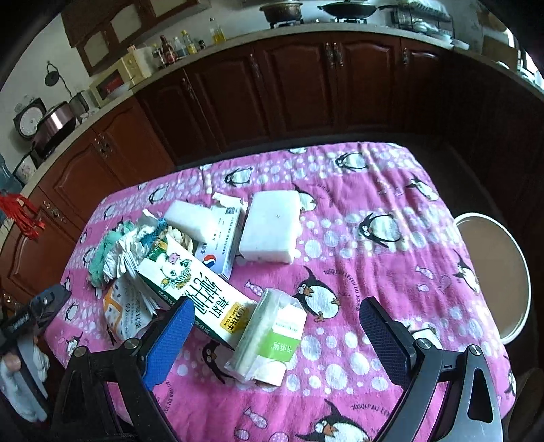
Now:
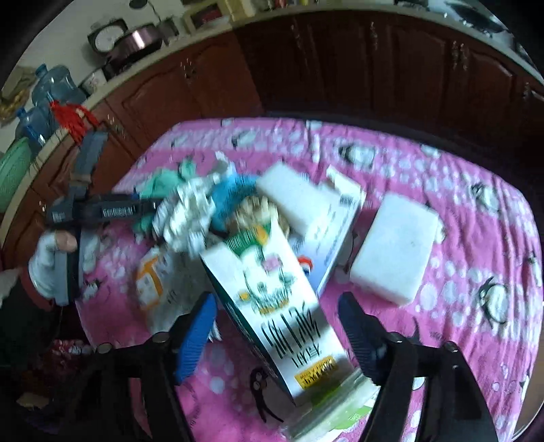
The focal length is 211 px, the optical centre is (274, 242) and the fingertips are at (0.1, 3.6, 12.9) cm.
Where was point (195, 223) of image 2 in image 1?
[134, 257]
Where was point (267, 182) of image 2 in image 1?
[170, 214]
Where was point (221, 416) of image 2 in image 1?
[190, 389]
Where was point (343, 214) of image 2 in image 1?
[229, 219]
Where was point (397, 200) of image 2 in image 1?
[263, 194]
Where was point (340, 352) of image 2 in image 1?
[245, 300]
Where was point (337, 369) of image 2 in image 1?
[248, 311]
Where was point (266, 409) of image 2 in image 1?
[222, 373]
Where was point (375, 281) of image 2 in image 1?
[257, 249]
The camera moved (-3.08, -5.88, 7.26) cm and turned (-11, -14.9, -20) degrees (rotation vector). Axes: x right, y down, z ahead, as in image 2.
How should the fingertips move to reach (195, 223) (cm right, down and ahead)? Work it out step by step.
In image 1: (134, 257)
Lens distortion: too large to triangulate
Depth by eye: about 18.2 cm
Right of the camera: about -7.2 cm
Down from the camera: about -1.7 cm
From the fingertips = (right, down, depth) - fingertips = (-7.2, -1.7, 18.2) - (0.1, 3.6, 12.9) = (-7.3, -5.3, 5.3) cm
Between the fingers? no
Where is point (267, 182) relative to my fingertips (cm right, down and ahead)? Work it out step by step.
In image 1: (170, 214)
Lens distortion: too large to triangulate
Depth by eye: about 16.3 cm
Right of the camera = (x - centre x) * depth / focal length = (267 - 274) * 16.3 / 211 = -0.5 cm
Down from the camera = (y - centre y) * depth / focal length = (182 - 242) * 16.3 / 211 = -4.6 cm
From the fingertips = (right, down, depth) - fingertips = (-0.5, -4.6, 16.3) - (0.1, 3.6, 12.9) = (-0.6, -8.2, 3.4) cm
Between the fingers? no
